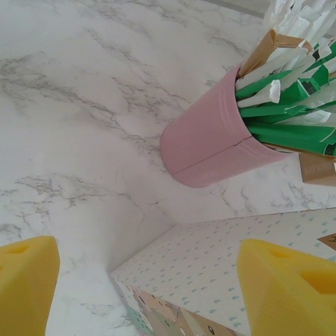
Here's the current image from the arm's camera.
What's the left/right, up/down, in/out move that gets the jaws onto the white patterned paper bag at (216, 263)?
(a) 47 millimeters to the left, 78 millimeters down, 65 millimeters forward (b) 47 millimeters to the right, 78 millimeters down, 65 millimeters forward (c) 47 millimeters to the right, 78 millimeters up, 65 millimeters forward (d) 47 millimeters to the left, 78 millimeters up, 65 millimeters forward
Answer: b
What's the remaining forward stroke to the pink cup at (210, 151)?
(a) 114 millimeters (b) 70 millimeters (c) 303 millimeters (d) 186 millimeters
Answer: d
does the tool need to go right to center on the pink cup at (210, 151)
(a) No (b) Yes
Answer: b
